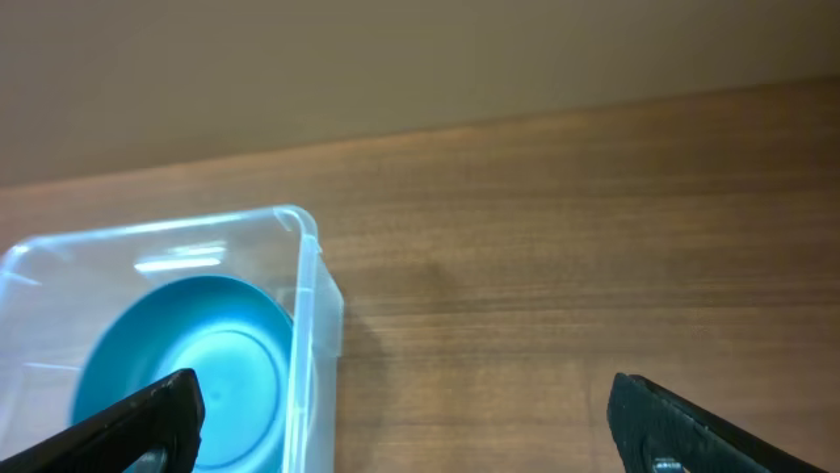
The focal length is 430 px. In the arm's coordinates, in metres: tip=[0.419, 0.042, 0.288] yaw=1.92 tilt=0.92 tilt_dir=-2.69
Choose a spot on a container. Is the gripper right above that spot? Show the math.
Container: pixel (76, 276)
Going straight down, the gripper lands at: (462, 442)
Offset right in the image ≈ -0.342 m
Offset up in the image ≈ 0.131 m
Image right, in the arm's axes = (cos(yaw), sin(yaw)) = (cos(1.92), sin(1.92)) = (-0.342, 0.940)
Image up, in the arm's axes = (-sin(yaw), cos(yaw)) = (-0.940, -0.342)
Move = offset right * image right + offset up * image up = -0.342 * (-0.342, 0.940) + 0.131 * (-0.940, -0.342) = (-0.006, -0.366) m
Target = tip + move = (0.419, 0.042) + (-0.006, -0.366) = (0.413, -0.324) m
Length of the move = sqrt((-0.006)^2 + (-0.366)^2) = 0.366 m
Lined up (within 0.02 m)? 0.366 >= 0.02, so no
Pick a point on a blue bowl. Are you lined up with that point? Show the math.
Blue bowl: pixel (205, 323)
Going straight down, the gripper lands at: (462, 442)
Offset right in the image ≈ -0.234 m
Offset up in the image ≈ 0.097 m
Image right, in the arm's axes = (cos(yaw), sin(yaw)) = (cos(1.92), sin(1.92)) = (-0.342, 0.940)
Image up, in the arm's axes = (-sin(yaw), cos(yaw)) = (-0.940, -0.342)
Move = offset right * image right + offset up * image up = -0.234 * (-0.342, 0.940) + 0.097 * (-0.940, -0.342) = (-0.011, -0.253) m
Target = tip + move = (0.419, 0.042) + (-0.011, -0.253) = (0.408, -0.211) m
Length of the move = sqrt((-0.011)^2 + (-0.253)^2) = 0.253 m
Lined up (within 0.02 m)? 0.253 >= 0.02, so no
